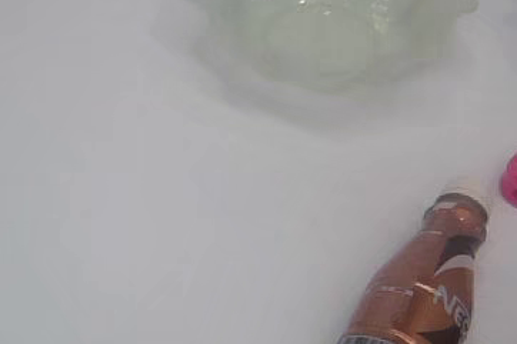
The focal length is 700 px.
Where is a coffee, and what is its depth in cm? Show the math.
Pixel: (412, 326)
Edge pixels: (362, 298), (463, 335)
Apparent size = √((463 - 362)² + (335 - 298)²) = 108 px
Actual size ≈ 5.2 cm
Depth = focal length × actual size / apparent size = 700 × 5.2 / 108 = 33.7 cm
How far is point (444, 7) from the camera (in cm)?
53.2
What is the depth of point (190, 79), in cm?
52.8
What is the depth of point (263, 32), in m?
0.57
